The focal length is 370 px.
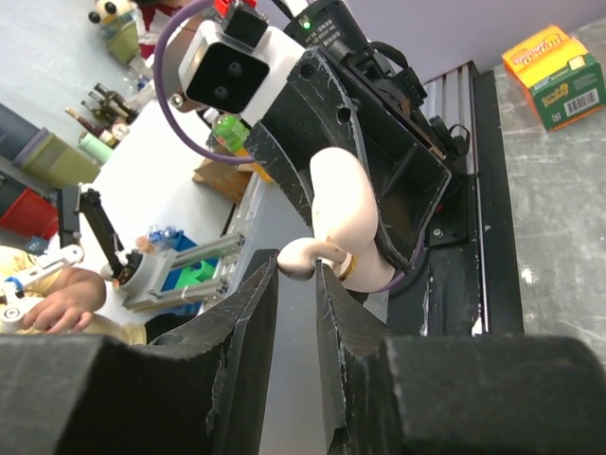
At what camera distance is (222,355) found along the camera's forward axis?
7.3cm

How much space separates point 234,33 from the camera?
210 millimetres

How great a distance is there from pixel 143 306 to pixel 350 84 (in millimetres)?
929

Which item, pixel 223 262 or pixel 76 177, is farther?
pixel 76 177

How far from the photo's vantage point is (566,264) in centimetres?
38.4

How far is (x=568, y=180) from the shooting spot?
1.429 feet

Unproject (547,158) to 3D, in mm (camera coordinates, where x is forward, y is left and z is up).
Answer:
(471, -304, 85)

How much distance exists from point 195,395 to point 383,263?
10.5cm

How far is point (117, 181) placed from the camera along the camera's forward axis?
7.152ft

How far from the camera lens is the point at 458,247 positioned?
478 mm

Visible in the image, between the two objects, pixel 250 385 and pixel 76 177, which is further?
pixel 76 177

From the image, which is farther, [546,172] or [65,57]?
[65,57]

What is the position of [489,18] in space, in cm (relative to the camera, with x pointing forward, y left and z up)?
(61.8, -30.1, 34.8)

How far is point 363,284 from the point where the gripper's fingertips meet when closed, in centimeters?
2.7

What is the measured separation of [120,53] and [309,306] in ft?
9.007

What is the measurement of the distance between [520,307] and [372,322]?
37.4cm

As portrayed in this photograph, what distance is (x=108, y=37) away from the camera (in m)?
2.561

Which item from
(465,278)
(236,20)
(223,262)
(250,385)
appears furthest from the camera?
(223,262)

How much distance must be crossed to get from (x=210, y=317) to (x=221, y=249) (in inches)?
31.17

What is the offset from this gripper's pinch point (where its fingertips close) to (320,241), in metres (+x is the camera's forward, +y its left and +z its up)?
(-0.005, -0.009, 0.012)

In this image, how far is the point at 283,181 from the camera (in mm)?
212

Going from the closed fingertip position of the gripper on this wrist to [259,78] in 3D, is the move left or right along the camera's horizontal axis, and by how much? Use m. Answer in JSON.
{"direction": "left", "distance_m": 0.025}

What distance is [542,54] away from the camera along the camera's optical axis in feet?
1.593

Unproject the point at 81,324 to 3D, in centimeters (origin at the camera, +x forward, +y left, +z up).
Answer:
(71.9, 44.5, -19.3)

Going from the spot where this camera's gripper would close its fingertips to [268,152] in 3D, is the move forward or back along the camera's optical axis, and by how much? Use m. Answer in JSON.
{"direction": "forward", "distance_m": 0.067}

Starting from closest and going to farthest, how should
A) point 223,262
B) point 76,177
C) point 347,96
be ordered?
1. point 347,96
2. point 223,262
3. point 76,177

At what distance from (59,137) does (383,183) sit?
2.334 meters
